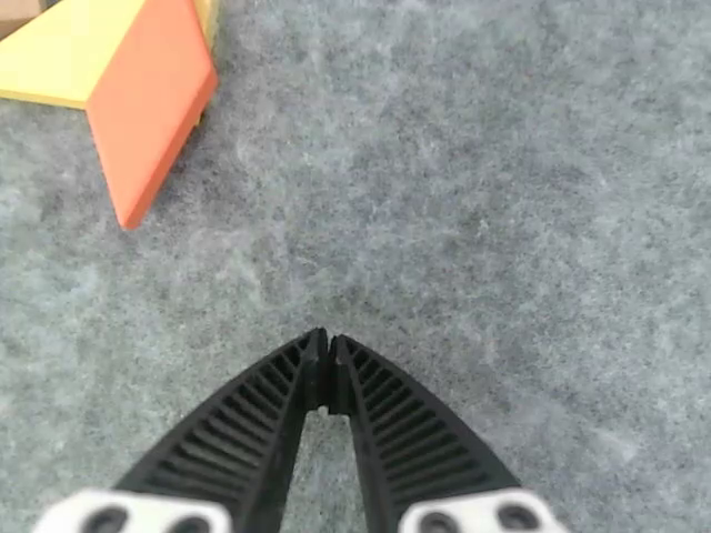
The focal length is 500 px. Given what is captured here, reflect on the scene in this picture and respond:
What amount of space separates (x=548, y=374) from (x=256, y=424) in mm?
83

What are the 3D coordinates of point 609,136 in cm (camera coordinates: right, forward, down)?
(7.2, 14.9, -3.9)

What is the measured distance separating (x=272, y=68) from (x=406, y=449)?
11.4cm

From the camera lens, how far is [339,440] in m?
0.135

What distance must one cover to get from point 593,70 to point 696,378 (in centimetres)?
9.4

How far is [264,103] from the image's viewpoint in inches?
5.80

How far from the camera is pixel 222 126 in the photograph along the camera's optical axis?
147mm

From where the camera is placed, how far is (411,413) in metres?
0.102

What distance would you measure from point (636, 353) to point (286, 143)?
0.116 m

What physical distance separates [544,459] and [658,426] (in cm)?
3.3

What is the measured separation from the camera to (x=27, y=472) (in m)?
0.131

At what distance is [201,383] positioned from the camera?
136mm

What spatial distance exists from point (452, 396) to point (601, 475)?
1.77 inches

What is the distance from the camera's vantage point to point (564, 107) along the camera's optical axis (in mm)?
150

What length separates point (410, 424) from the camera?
0.097 metres

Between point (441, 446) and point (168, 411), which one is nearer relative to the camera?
point (441, 446)

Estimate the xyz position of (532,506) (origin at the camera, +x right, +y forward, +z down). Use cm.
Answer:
(2.4, 7.4, 3.5)

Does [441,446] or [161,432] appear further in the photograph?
[161,432]

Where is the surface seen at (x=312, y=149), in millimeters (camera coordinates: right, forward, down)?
(-16, 146, -34)

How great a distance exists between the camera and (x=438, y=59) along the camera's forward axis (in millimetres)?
150

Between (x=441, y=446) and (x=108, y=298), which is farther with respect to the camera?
(x=108, y=298)
